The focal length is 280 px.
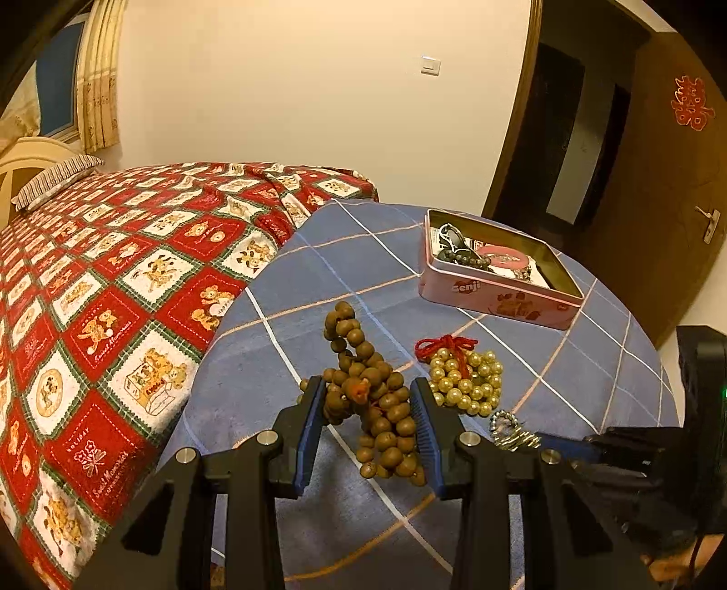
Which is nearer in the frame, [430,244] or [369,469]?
[369,469]

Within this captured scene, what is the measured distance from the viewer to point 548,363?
23.7 cm

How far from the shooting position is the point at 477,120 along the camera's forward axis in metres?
1.061

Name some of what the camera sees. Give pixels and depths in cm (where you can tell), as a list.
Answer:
- blue checked tablecloth [317, 291]: 26.1 cm
- brown wooden bead strand [372, 400]
- red patterned quilt [113, 282]

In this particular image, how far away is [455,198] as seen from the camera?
1.378 m

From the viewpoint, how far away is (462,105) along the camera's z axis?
1.033 m

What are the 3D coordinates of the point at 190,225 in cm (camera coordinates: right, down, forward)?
(-25.0, -12.4, 32.7)

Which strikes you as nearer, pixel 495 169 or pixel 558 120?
pixel 495 169

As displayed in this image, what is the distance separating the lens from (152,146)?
141.7cm

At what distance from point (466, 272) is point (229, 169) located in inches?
24.47

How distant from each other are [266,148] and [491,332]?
166.8 centimetres

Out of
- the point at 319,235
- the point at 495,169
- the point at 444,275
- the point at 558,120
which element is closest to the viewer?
the point at 444,275

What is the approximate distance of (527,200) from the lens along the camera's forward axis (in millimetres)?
2573

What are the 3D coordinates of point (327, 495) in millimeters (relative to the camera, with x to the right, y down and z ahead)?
(-21, 101, 130)

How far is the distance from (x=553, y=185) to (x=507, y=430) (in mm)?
3334

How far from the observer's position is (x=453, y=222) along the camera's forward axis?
1.219ft

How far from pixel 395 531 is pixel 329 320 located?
0.398 feet

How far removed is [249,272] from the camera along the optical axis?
0.963 feet
